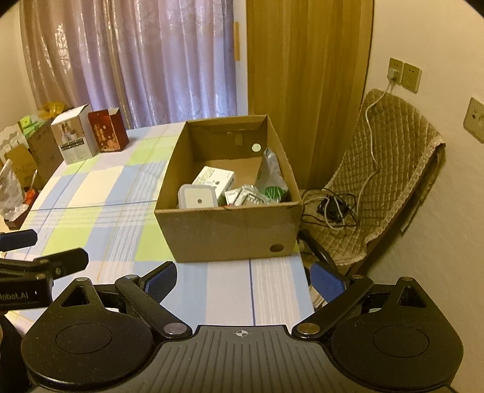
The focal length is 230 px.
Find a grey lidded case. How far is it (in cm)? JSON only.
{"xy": [197, 198], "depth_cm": 36.2}
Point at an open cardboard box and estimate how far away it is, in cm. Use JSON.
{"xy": [224, 232], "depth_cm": 33.3}
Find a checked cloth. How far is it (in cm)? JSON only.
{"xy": [100, 193], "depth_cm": 54.0}
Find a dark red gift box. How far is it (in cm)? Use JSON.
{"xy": [109, 129], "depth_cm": 62.7}
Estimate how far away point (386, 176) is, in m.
0.62
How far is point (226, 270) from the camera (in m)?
0.38
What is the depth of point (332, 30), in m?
0.58
